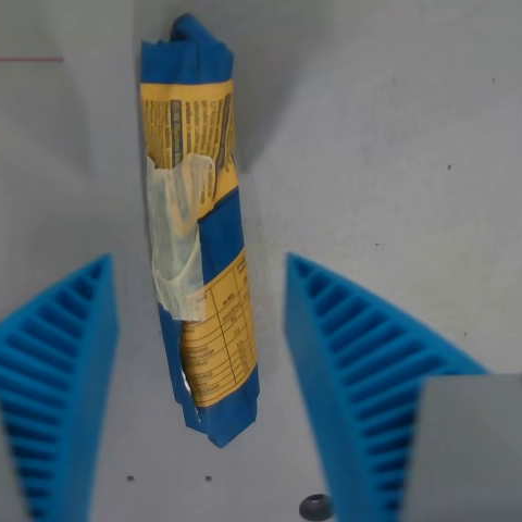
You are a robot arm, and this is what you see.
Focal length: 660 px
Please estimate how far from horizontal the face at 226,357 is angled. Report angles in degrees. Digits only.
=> 41
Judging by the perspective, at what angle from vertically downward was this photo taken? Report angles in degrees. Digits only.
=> 26
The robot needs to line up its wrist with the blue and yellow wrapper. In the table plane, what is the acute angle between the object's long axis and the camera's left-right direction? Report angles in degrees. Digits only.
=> 86
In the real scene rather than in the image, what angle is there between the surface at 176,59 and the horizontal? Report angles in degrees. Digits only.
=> 46
